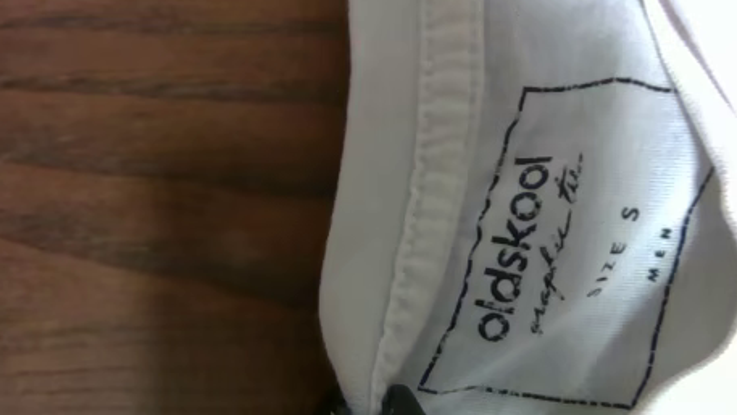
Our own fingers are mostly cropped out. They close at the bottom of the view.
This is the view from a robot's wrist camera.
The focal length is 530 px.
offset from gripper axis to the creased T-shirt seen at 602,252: 4 cm to the right / 3 cm up
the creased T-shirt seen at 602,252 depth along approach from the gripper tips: 1 cm
